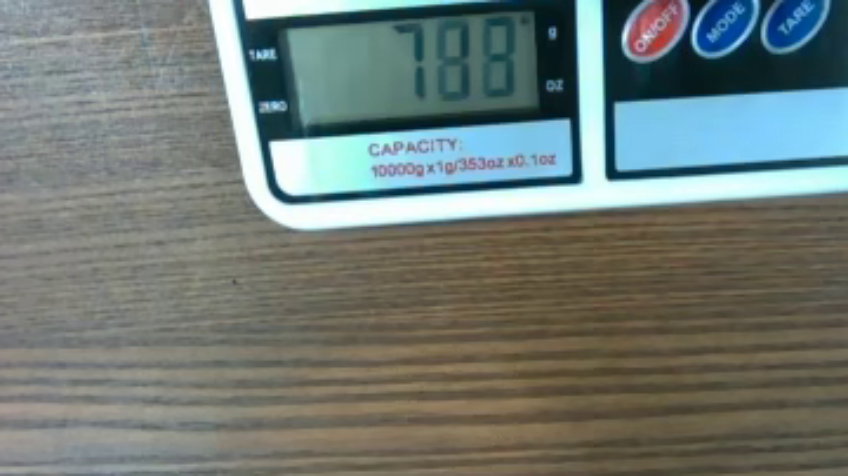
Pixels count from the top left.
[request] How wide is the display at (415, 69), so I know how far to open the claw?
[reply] roughly 0.8in
